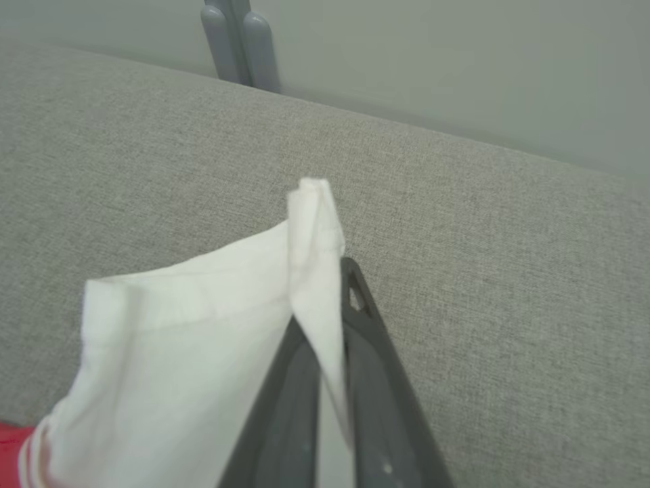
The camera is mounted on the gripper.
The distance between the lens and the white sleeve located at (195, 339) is 0.14 meters.
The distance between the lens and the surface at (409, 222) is 0.18 meters.
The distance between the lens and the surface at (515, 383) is 0.15 meters.
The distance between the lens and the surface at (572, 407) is 0.15 meters.
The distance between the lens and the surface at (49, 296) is 0.15 meters.
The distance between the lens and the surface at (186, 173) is 0.19 meters.
